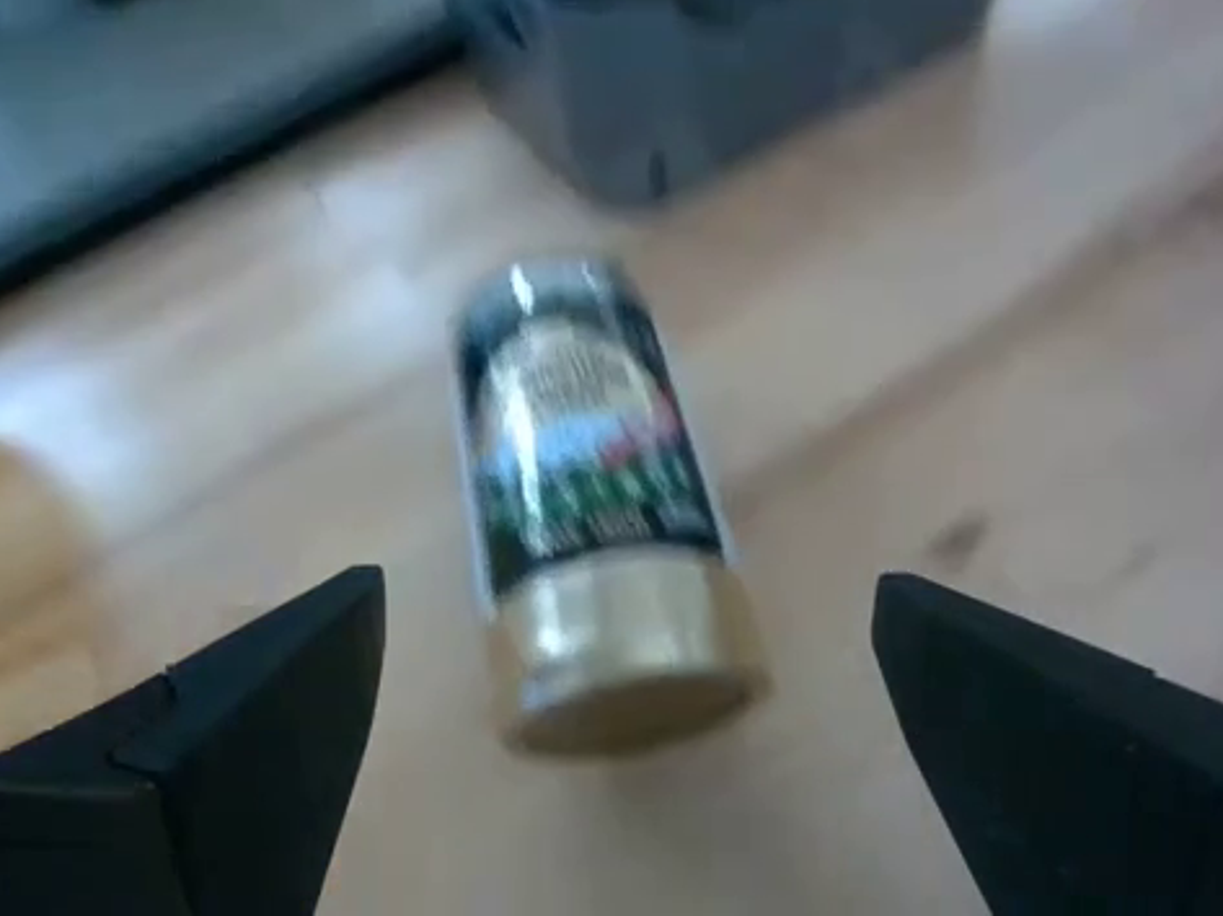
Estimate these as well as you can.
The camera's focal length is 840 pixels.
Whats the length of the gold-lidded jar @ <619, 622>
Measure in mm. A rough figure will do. 120mm
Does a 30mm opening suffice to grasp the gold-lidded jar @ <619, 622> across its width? no
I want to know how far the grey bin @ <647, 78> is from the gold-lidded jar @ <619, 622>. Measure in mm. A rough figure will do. 168mm
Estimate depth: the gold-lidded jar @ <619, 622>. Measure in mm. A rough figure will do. 159mm
